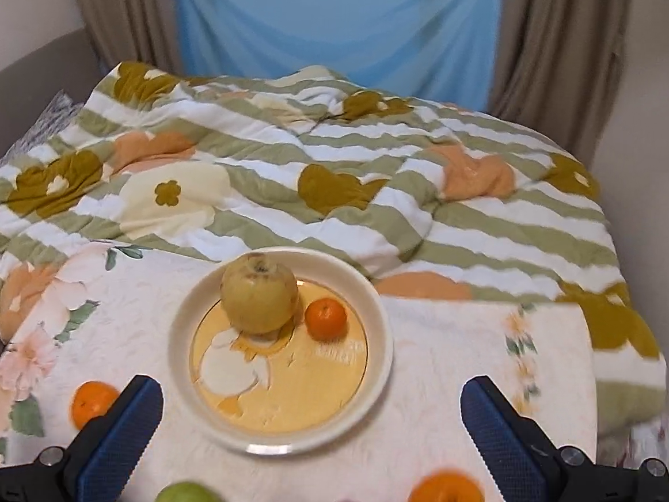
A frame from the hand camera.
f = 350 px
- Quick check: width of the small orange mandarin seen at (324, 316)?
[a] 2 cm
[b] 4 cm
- [b]
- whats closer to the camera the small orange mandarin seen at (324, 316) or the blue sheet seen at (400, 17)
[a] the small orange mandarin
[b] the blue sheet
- [a]
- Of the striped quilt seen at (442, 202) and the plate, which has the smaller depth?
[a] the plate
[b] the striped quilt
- [a]
